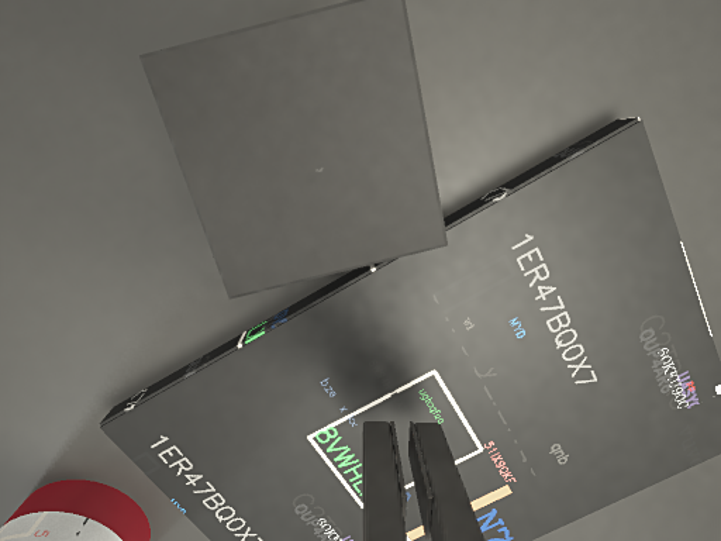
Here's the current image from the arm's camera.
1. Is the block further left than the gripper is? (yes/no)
yes
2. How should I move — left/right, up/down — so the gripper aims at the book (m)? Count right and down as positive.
[0.025, -0.030]
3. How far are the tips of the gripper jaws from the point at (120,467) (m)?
0.117
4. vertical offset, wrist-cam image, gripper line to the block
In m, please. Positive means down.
-0.090
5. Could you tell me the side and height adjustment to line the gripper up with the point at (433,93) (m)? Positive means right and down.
[0.009, -0.113]
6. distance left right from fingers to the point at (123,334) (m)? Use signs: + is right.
-0.100
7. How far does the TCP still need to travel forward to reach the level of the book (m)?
0.010
